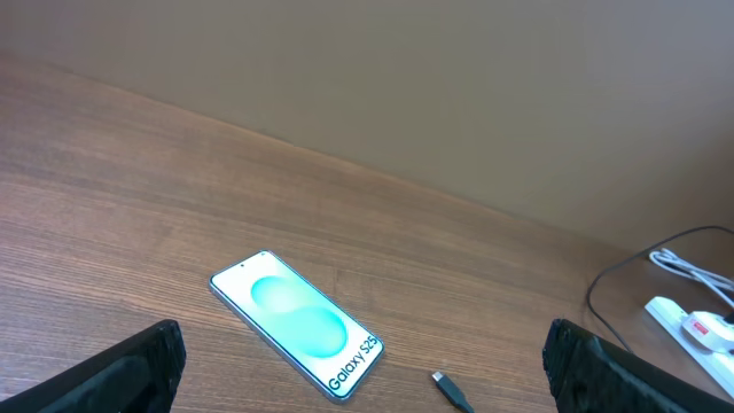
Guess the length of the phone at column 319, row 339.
148 millimeters.
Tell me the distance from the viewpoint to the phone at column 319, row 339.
302 millimeters.
